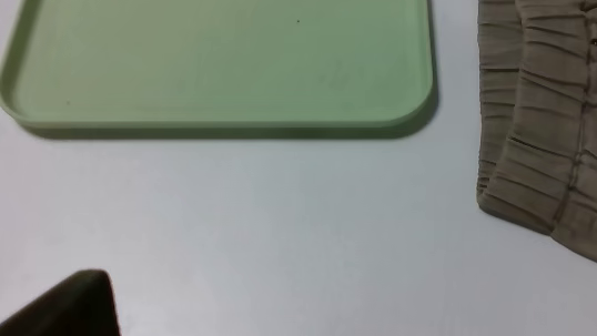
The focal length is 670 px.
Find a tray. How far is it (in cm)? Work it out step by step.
Pixel: (240, 3)
Edge pixels: (24, 5), (426, 5)
Apparent size = 426 - 24 = 402 px
Real size ≈ 24.6 cm
Depth = focal length × real size / apparent size = 670 × 24.6 / 402 = 41.0 cm
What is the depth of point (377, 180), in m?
0.364
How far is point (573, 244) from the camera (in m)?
0.349
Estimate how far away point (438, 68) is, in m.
0.402
